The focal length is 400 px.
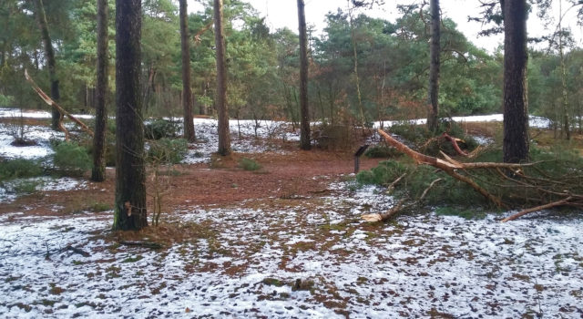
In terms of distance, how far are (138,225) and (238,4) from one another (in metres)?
26.6

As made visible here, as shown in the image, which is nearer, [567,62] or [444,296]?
[444,296]

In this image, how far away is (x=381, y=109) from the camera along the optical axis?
58.4ft

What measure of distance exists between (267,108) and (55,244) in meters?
14.2

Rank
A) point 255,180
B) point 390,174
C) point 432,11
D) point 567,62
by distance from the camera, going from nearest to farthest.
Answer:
point 390,174, point 255,180, point 432,11, point 567,62

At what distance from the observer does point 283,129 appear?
18078mm

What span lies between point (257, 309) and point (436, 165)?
3.30m

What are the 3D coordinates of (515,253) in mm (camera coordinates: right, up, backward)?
(2364, -997, -4254)

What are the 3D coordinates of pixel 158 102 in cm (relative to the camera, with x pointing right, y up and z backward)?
(-582, 250, -1767)

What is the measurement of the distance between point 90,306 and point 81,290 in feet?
1.24

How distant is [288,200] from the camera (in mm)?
7410

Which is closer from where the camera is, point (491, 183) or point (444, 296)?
point (444, 296)

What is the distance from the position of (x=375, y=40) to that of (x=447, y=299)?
24.5 meters

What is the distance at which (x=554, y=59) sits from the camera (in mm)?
28016

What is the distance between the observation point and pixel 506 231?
4.88 meters

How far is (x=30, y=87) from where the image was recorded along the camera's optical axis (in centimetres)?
1338

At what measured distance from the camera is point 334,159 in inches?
573

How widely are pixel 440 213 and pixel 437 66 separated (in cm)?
1000

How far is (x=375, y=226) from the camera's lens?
5402 mm

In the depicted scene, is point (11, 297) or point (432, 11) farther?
point (432, 11)

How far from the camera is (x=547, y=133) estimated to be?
19.5 meters

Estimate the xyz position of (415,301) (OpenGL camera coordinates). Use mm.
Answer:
(1035, -1180, -3352)

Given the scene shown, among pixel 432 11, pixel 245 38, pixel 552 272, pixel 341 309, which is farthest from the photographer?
pixel 245 38
